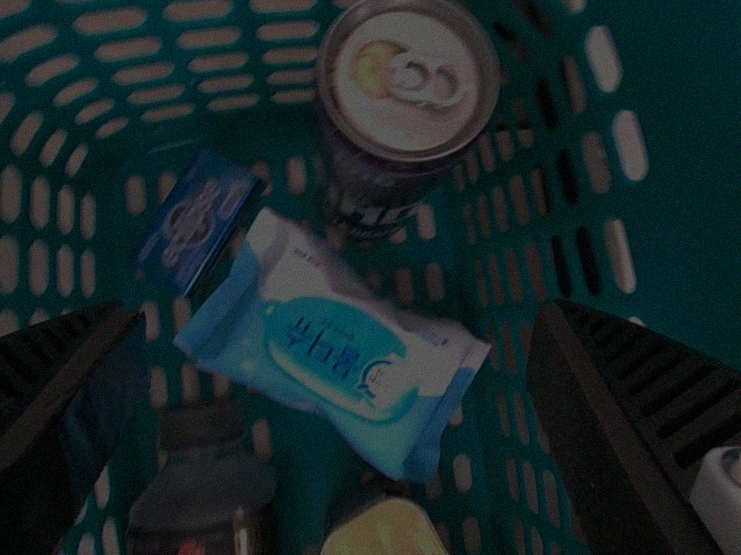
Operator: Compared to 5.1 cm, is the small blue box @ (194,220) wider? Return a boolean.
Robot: false
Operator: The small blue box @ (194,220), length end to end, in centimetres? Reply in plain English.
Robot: Roughly 7.6 cm.
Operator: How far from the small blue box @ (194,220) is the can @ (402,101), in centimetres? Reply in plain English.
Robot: Just about 15.6 cm.
